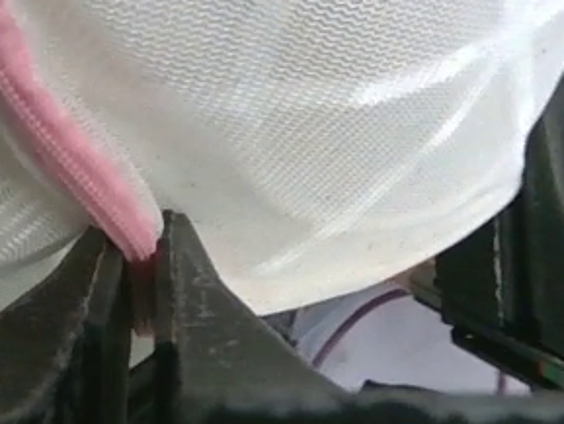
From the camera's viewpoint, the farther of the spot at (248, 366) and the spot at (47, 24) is the spot at (47, 24).
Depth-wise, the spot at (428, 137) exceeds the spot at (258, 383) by 6.9 centimeters.
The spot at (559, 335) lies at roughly 20.9 centimeters from the camera.
